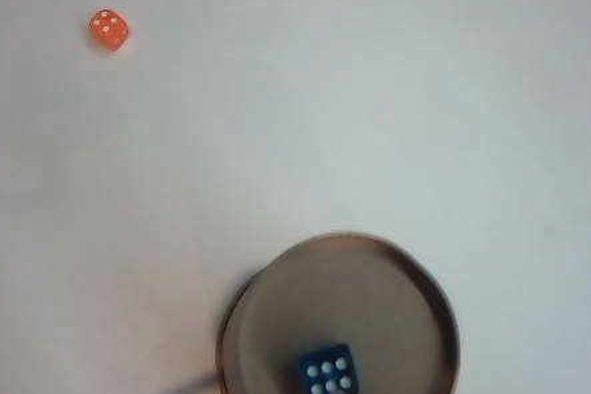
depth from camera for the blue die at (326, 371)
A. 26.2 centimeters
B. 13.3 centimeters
B
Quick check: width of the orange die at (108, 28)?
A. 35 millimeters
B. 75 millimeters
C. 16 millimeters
C
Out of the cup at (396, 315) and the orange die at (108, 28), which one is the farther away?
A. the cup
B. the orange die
B
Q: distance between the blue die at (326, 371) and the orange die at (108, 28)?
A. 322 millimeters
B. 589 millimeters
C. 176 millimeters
C
